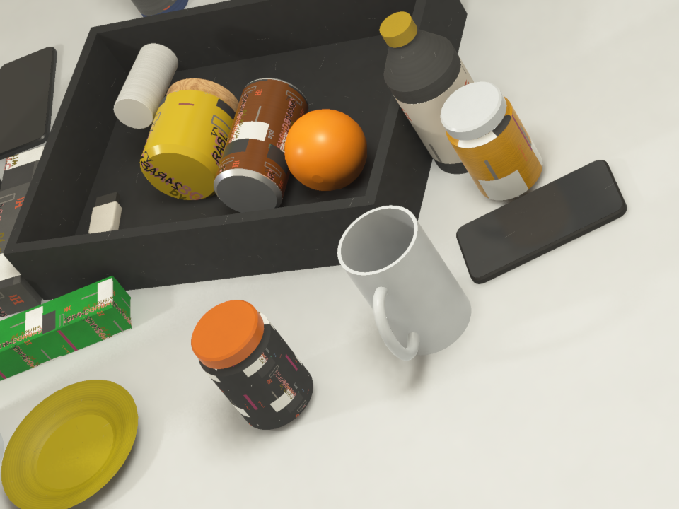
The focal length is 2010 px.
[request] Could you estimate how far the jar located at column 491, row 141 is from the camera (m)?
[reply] Around 1.71 metres.
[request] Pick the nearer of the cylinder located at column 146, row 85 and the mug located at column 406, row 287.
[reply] The mug.
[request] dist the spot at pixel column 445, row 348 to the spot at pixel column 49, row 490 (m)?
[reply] Around 0.38 metres.
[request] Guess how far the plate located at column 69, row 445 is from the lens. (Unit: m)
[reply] Around 1.82 metres.
